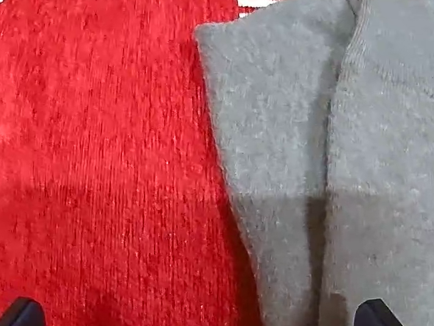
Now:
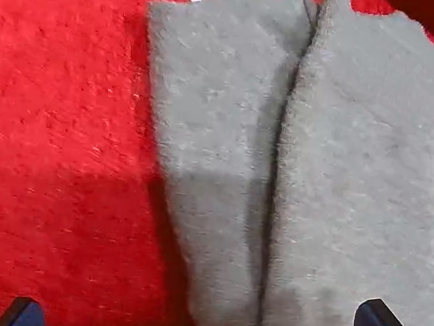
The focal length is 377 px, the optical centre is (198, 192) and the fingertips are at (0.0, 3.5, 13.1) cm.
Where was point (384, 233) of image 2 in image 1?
out of view
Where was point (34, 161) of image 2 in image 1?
[113, 181]
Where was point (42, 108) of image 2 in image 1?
[118, 134]
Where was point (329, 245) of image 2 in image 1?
[390, 229]
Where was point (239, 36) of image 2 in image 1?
[281, 42]
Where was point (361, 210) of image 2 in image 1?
[423, 191]
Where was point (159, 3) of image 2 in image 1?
[202, 27]
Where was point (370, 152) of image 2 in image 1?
[427, 132]
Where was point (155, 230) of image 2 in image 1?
[223, 228]
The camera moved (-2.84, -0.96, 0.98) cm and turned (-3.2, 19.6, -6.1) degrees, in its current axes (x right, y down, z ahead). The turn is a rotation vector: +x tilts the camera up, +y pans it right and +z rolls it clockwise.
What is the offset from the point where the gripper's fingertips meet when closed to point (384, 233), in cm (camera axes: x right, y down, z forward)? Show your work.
In image 1: out of view, so can't triangulate
Depth by eye ≈ 16.6 cm
Right of the camera ≈ 9.0 cm
Down from the camera ≈ 2.0 cm
Offset = (right, down, depth) - fingertips = (9.0, 2.0, 16.6) - (0.0, 3.5, 13.1) = (9.0, -1.5, 3.5) cm
Between the fingers? no
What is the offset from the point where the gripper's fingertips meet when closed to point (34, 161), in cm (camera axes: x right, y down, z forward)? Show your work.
In image 1: (113, 181)
Lens distortion: too large to triangulate
Depth by eye ≈ 14.2 cm
Right of the camera ≈ -6.6 cm
Down from the camera ≈ -1.2 cm
Offset = (right, down, depth) - fingertips = (-6.6, -1.2, 14.2) - (0.0, 3.5, 13.1) = (-6.6, -4.7, 1.1) cm
Between the fingers? no
